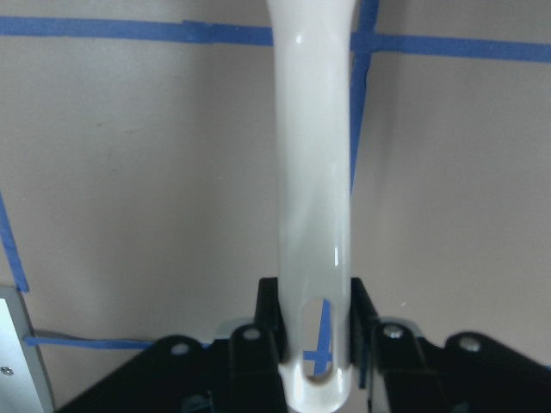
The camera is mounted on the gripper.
A string stretched from the spot at pixel [298, 341] to the spot at pixel [99, 68] would measure 0.200 meters.
From where the picture was taken, the spot at pixel [509, 338] is about 0.326 meters away.
Between the spot at pixel [99, 68] and the spot at pixel [294, 52], the one that lies farther from the camera is the spot at pixel [99, 68].
The z-distance from the camera to the spot at pixel [178, 201] is 0.279 meters.
The camera is separated from the spot at pixel [256, 106] by 0.248 meters.
